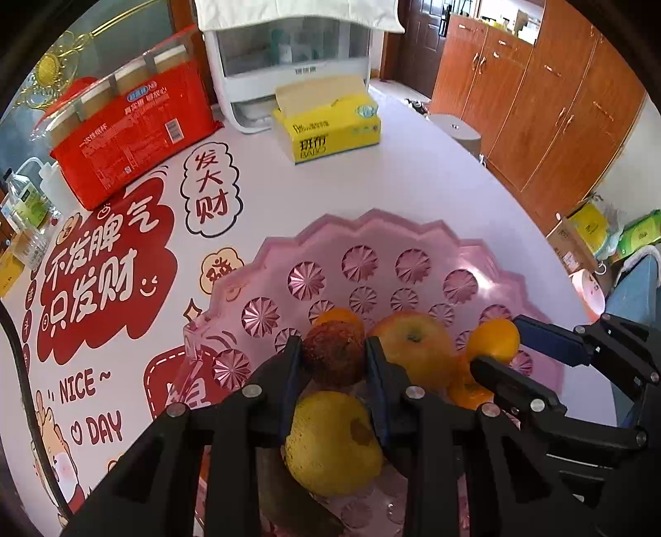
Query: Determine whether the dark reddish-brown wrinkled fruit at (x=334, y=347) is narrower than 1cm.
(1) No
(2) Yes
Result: (1)
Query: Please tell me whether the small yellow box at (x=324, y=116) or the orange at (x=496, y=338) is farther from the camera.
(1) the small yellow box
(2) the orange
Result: (1)
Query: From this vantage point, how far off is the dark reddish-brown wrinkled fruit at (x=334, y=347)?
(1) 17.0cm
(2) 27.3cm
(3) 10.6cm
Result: (3)
